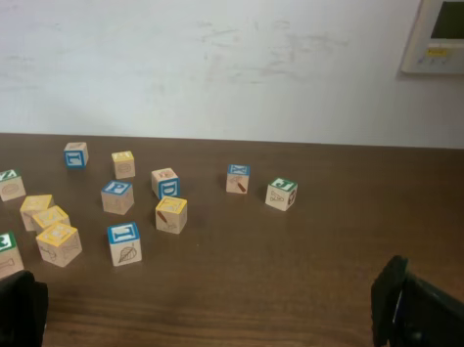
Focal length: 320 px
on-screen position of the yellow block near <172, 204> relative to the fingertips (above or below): above
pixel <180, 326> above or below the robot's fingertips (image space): below
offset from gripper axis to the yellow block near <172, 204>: left: 1.0 inches / down: 4.6 inches
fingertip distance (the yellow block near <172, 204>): 11.1 inches
